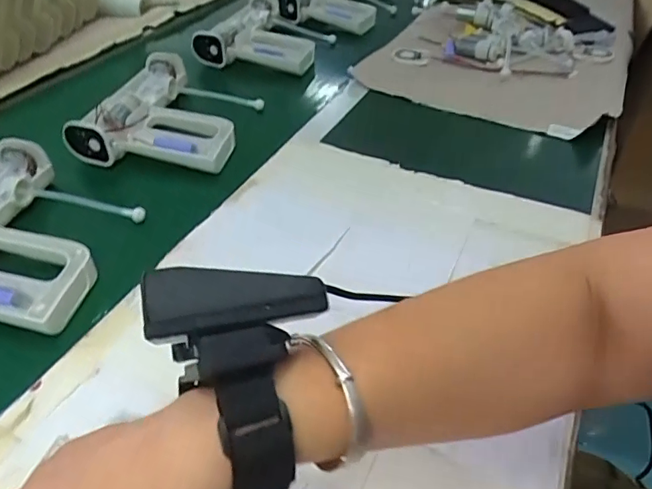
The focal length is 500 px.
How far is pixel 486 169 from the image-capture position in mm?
674

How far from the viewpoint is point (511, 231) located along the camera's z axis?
474 millimetres

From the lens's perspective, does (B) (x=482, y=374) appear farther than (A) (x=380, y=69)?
No

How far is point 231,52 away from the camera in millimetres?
752

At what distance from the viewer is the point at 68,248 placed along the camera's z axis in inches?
17.00

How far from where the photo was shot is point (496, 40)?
2.512ft

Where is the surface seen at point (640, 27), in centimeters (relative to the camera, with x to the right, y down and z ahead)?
(55.4, -38.3, 88.0)

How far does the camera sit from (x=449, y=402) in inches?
9.22

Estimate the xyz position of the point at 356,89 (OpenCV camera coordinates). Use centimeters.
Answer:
(4.0, -20.6, 66.5)

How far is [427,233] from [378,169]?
10.1 cm

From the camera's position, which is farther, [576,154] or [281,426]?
[576,154]

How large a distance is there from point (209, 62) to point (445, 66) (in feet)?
1.189

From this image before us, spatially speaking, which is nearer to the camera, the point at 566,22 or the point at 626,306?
the point at 626,306

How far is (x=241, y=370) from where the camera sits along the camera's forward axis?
0.611ft

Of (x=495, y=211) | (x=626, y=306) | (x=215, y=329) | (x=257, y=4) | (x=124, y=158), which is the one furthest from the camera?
(x=257, y=4)

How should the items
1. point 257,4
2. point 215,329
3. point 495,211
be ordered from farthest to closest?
1. point 257,4
2. point 495,211
3. point 215,329

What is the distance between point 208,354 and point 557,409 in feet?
0.550

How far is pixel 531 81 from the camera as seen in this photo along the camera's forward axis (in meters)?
0.732

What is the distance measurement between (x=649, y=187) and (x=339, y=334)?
96.1cm

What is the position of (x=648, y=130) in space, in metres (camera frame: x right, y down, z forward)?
(0.583, -0.205, 0.902)

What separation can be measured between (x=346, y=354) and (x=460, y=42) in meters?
0.679

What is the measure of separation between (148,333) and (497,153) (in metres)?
0.552

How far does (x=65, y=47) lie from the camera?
2.739ft
